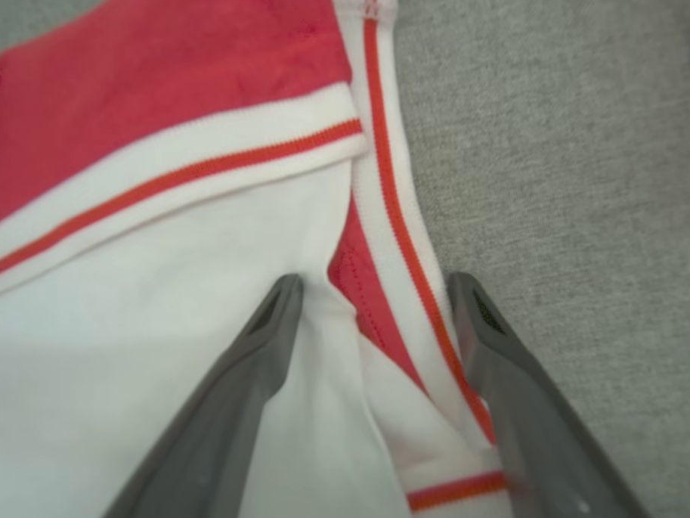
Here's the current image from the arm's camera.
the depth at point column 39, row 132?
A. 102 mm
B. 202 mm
A
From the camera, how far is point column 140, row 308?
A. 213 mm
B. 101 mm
B
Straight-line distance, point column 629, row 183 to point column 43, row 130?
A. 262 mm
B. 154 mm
B
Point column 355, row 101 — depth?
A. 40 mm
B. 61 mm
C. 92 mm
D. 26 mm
C
